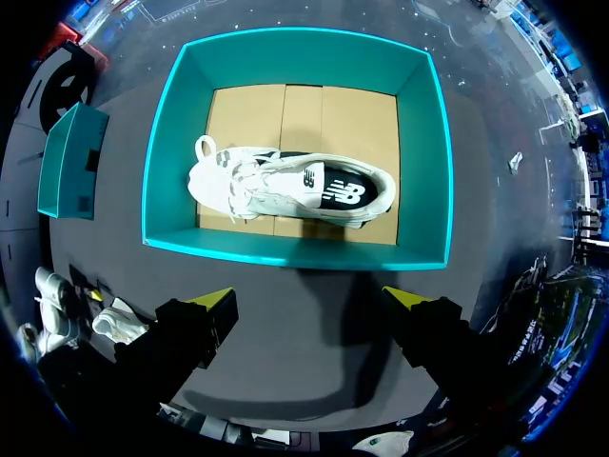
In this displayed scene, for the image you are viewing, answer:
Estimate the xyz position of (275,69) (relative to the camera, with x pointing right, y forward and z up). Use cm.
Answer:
(-5.6, 26.6, 25.1)

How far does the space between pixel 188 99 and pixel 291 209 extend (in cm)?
24.7

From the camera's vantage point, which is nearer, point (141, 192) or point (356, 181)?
point (356, 181)

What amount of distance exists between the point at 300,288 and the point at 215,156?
0.25m

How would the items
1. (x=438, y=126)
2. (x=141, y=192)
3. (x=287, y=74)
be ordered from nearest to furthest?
(x=438, y=126), (x=287, y=74), (x=141, y=192)

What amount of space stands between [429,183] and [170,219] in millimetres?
365

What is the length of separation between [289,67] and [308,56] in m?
0.04

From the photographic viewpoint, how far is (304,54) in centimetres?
23.1

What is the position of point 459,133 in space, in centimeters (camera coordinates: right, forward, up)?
(33.3, 32.6, 18.9)

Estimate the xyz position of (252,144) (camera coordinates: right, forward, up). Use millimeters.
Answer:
(-95, 317, 127)

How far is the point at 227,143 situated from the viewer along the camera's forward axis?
316mm

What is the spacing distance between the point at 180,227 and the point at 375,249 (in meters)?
0.29

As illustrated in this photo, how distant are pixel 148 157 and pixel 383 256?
310mm

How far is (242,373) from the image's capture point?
1.094ft

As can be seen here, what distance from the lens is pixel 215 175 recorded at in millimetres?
243

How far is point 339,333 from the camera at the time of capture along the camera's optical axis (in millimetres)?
334

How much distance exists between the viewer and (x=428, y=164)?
235 millimetres

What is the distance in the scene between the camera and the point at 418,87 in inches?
9.09

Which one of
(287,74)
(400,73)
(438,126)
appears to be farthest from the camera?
(287,74)

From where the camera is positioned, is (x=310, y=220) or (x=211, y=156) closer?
(x=211, y=156)

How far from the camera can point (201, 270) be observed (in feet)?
1.07

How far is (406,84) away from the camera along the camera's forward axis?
263mm

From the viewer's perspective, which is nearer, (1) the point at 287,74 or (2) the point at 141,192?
(1) the point at 287,74
